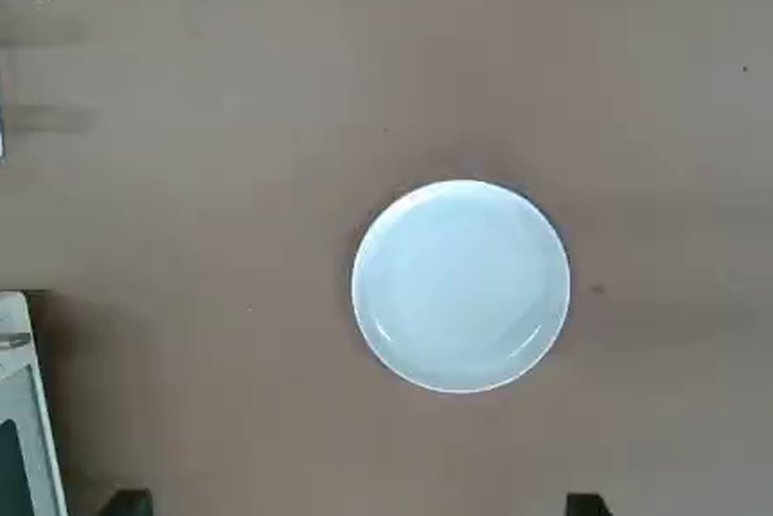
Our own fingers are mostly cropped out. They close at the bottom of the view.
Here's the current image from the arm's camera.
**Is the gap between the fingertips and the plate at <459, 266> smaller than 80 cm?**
yes

